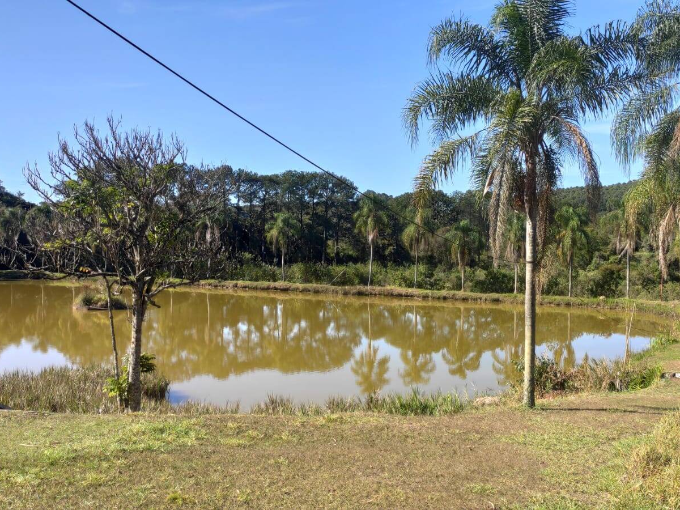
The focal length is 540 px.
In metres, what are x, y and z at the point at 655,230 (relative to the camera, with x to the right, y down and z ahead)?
(10.24, -0.78, 16.89)

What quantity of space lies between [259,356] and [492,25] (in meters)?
11.0

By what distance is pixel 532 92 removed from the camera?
828 cm

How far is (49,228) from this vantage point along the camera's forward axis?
1041 cm

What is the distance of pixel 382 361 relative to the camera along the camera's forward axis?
1600 cm

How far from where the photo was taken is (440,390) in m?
10.6

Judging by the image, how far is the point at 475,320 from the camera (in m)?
25.9

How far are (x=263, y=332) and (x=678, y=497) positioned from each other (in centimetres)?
1776

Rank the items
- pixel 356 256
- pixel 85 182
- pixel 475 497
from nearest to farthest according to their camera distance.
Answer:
1. pixel 475 497
2. pixel 85 182
3. pixel 356 256

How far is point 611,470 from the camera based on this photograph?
514 cm

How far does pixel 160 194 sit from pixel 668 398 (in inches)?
379

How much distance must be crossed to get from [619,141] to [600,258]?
33.7 m

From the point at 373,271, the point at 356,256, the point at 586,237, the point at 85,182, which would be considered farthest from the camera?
the point at 356,256

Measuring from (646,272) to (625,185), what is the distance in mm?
26567

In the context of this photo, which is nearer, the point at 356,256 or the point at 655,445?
the point at 655,445

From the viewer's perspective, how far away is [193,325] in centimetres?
2191

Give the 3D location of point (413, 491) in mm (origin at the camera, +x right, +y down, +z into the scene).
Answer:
(664, 2129, 4791)

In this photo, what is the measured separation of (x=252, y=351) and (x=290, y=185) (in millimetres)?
42867

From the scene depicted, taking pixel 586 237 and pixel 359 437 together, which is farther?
pixel 586 237

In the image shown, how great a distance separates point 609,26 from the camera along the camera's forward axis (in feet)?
27.2

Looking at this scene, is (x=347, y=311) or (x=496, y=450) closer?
(x=496, y=450)

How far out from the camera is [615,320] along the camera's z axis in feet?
88.5

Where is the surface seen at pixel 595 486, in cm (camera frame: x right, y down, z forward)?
(236, 213, 482)
